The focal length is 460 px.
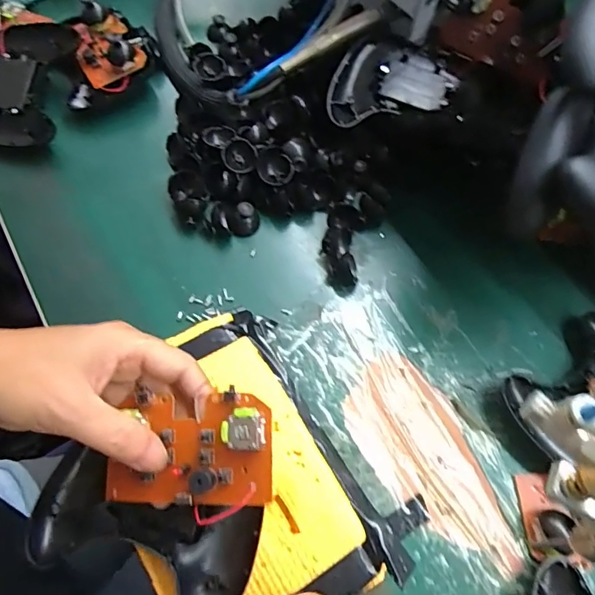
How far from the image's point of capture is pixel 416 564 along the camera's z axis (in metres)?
0.289

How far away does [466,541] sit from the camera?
0.298 meters

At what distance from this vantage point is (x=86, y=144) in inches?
16.79

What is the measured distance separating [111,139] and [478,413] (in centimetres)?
39.4

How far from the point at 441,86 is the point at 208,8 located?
0.328 meters

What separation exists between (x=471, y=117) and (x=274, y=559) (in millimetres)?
349

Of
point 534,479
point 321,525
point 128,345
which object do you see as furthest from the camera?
point 534,479

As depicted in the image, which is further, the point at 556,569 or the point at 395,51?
the point at 395,51

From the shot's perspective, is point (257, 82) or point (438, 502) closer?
point (438, 502)

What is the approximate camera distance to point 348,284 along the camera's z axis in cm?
36.5

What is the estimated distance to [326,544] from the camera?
275mm

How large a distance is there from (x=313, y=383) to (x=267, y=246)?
119mm

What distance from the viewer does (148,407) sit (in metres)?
0.254

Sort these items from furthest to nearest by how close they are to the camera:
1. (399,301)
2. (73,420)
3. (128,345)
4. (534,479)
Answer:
1. (399,301)
2. (534,479)
3. (128,345)
4. (73,420)

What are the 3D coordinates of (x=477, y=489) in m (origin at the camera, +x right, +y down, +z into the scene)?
(0.118, 0.126, 0.309)

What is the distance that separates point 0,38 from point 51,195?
163 millimetres

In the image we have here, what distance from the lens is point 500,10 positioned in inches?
14.57

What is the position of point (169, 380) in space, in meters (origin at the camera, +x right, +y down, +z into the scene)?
(-0.070, 0.045, 0.253)

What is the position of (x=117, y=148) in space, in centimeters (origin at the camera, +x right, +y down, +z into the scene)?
(-16.8, -14.0, 42.8)

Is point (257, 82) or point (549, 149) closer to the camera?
point (549, 149)

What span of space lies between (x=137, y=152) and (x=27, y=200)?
0.103 m

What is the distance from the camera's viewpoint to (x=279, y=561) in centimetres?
27.1

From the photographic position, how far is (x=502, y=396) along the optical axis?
0.332m
